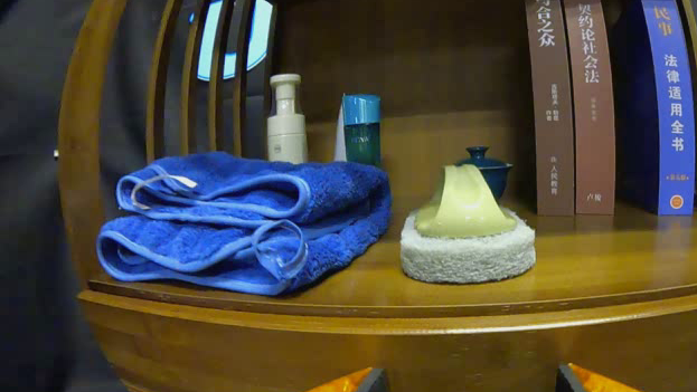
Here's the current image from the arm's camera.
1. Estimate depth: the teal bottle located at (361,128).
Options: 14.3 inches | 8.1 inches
14.3 inches
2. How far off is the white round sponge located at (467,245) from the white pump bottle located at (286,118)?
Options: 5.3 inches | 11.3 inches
11.3 inches
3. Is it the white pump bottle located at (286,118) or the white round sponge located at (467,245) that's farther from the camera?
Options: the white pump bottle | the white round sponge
the white pump bottle
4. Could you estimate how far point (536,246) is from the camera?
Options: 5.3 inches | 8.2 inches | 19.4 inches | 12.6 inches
8.2 inches
